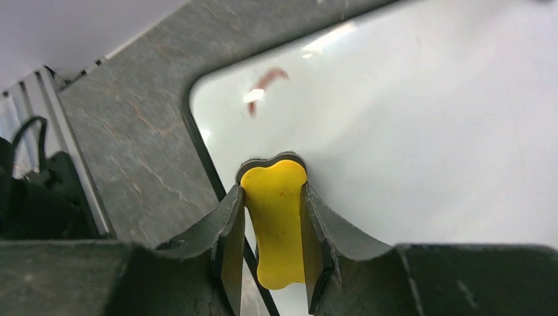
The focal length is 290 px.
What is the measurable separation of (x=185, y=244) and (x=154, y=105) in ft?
1.14

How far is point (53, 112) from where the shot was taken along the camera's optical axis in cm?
41.7

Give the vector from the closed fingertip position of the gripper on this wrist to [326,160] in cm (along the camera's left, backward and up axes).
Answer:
(-2.7, -0.1, 1.6)

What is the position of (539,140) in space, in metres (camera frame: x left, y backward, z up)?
(-0.141, -0.152, 0.010)

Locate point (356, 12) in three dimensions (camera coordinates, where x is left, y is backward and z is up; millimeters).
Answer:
(-101, -364, 189)

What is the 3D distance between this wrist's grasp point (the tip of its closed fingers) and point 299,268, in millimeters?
43

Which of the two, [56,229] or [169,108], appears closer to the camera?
[56,229]

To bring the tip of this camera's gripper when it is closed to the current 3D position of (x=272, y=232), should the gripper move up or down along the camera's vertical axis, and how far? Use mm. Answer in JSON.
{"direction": "down", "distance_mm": 20}

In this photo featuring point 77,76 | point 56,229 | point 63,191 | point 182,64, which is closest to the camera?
point 56,229

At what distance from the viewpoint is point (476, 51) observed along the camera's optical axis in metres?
0.14

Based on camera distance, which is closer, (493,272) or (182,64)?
(493,272)

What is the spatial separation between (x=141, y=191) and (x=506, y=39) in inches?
13.23

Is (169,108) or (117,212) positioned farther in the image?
(169,108)

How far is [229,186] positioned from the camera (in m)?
0.15

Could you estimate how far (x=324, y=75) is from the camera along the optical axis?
0.460 feet

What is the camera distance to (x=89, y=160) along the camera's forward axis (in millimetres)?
360

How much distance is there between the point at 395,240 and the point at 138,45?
46.0 cm

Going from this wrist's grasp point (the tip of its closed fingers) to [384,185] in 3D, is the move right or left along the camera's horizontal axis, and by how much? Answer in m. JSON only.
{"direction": "right", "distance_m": 0.060}

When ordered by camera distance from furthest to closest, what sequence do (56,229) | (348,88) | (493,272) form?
(56,229), (348,88), (493,272)

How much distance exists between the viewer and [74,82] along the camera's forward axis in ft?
1.51

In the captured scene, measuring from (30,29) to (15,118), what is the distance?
140 mm

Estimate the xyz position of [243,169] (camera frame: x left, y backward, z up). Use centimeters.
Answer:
(1.7, -14.3, -0.5)

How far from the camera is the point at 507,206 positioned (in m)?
0.16

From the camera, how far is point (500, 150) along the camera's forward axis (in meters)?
0.15

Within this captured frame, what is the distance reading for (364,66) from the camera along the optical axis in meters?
0.14

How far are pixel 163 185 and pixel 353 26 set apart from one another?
0.856 ft
